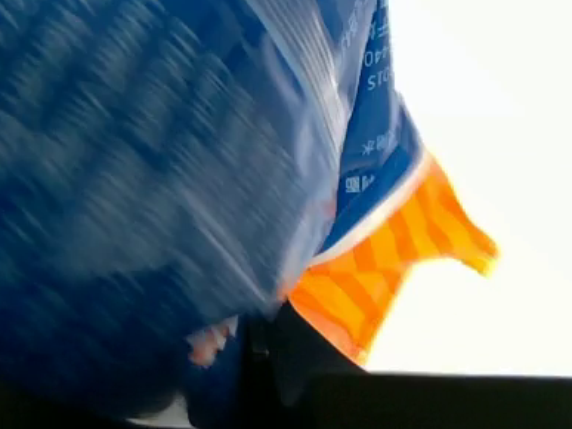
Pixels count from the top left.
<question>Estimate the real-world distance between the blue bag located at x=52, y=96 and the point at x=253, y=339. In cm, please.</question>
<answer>~4.6 centimetres</answer>
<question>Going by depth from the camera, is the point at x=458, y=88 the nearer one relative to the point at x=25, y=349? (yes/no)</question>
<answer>No</answer>
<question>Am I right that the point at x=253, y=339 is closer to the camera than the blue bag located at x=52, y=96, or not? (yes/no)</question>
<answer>No</answer>
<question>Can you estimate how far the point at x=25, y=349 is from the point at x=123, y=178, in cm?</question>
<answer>~2.3 centimetres</answer>
